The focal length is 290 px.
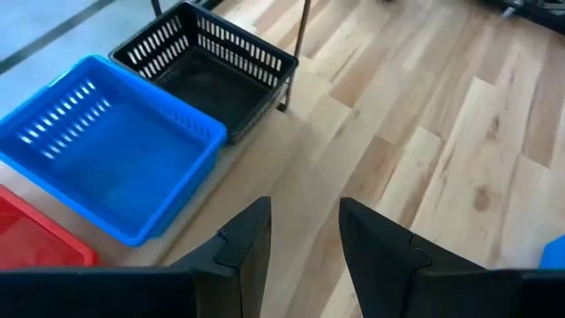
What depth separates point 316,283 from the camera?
0.298 meters

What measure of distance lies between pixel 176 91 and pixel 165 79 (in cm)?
2.2

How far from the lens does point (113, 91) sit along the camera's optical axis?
28.7 centimetres

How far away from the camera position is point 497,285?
0.039 metres

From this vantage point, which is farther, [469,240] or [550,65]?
[550,65]

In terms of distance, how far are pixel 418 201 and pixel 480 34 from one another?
35.5cm

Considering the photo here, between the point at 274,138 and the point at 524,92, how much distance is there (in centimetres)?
40.2

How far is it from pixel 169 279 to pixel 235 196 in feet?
0.985

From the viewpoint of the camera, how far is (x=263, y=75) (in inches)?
13.41

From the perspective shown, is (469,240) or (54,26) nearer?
(469,240)

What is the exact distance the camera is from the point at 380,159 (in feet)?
1.206

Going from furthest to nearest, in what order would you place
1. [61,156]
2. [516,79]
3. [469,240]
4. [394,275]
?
[516,79]
[469,240]
[61,156]
[394,275]

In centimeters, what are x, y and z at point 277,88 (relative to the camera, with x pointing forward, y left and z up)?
(28.6, 0.7, 7.3)

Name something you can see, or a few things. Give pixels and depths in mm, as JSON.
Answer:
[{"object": "black basket there", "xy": [212, 75], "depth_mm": 354}]

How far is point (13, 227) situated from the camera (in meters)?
0.267

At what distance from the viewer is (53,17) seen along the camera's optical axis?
58.71 inches

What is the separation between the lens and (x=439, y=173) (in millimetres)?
366

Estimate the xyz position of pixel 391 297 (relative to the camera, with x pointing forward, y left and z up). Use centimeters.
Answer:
(6.8, -2.6, -3.2)
